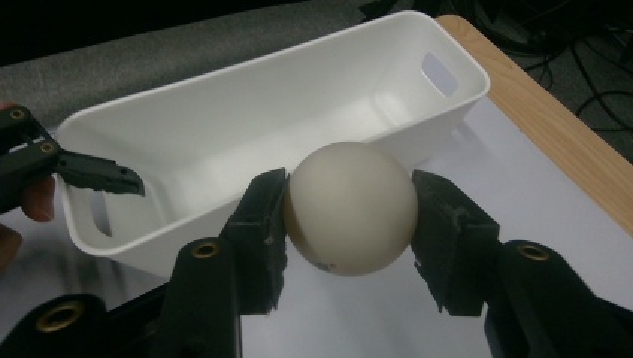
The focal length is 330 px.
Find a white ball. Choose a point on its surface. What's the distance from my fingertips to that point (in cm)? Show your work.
Where the fingertips would meet: at (341, 197), depth ≈ 11.2 cm
White ball: at (348, 208), depth ≈ 8.4 cm
Forward = object depth - fingertip depth = 8.4 - 11.2 = -2.8 cm
Right of the fingertips ≈ 0.0 cm
Down from the fingertips ≈ 0.1 cm
Total distance = sqrt(forward^2 + right^2 + down^2) = sqrt((-2.8)^2 + 0.0^2 + 0.1^2) = 2.8 cm
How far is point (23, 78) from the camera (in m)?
1.211
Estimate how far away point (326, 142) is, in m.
0.308
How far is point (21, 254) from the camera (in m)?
0.249
